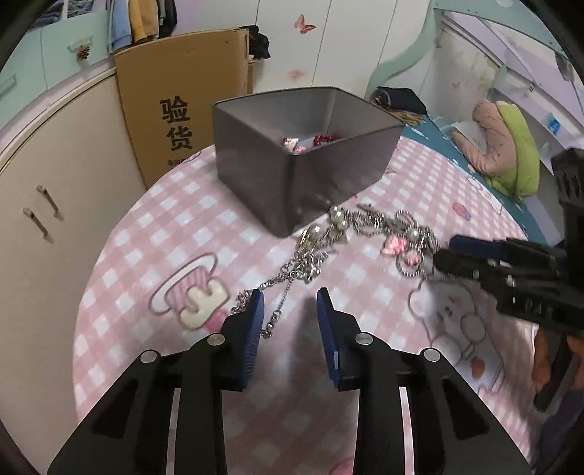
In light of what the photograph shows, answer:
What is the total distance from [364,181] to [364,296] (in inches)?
4.06

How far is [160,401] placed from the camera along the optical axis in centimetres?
5.1

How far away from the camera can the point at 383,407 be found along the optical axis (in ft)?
0.149

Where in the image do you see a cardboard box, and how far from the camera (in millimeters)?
[182,102], 587 millimeters

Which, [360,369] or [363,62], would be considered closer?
[360,369]

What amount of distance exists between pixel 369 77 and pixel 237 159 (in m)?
1.538

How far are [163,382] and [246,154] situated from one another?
0.128 m

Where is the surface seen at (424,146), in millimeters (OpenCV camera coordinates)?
(225, -159, 297)

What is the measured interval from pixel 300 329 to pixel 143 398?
0.302ft

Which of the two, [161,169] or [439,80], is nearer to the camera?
[161,169]

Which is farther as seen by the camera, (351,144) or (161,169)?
(161,169)

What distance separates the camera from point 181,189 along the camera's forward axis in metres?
0.174

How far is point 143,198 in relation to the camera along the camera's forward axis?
6.48 inches

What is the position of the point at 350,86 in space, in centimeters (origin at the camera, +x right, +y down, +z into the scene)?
(41.6, -103.9, 119.2)

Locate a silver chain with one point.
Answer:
(288,281)

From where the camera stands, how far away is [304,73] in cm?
111.0

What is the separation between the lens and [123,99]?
1.670 ft

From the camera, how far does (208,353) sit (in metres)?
0.069

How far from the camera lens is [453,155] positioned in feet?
3.300

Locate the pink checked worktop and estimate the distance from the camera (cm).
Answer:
(153, 234), 14.6 cm
